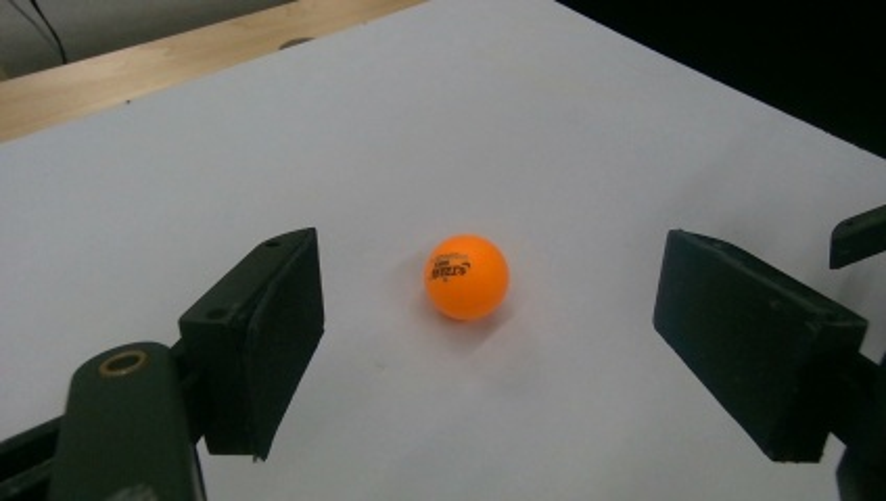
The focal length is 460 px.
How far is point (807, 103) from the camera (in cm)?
44.4
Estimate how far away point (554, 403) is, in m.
0.204
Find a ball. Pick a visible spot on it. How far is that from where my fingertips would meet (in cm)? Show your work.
Where the fingertips would meet: pixel (483, 258), depth ~ 11.2 cm
Ball: pixel (467, 276), depth ~ 19.8 cm
Ahead = object depth - fingertip depth = 19.8 - 11.2 = 8.6 cm
Right of the fingertips ~ 0.0 cm
Down from the fingertips ~ 0.9 cm
Total distance = sqrt(ahead**2 + right**2 + down**2) = sqrt(8.6**2 + 0.0**2 + 0.9**2) = 8.6 cm
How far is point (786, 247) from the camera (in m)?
0.285
